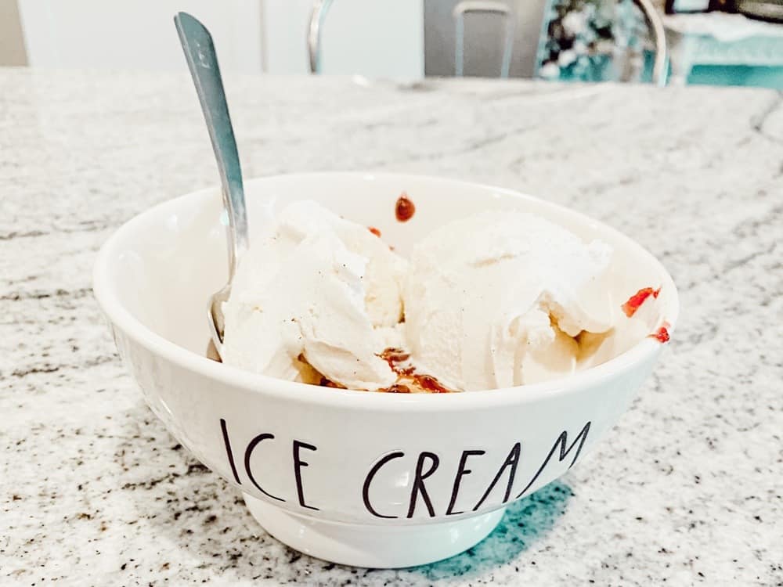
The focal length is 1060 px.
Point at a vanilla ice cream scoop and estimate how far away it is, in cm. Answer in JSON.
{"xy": [504, 300], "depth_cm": 31.6}
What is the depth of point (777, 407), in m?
0.369
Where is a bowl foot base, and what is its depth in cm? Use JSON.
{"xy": [373, 536], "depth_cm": 28.3}
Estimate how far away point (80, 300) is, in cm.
41.5
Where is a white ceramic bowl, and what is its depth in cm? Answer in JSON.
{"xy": [356, 435], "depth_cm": 24.8}
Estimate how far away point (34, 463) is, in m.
0.320
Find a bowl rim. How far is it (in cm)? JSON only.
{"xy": [365, 397], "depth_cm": 24.4}
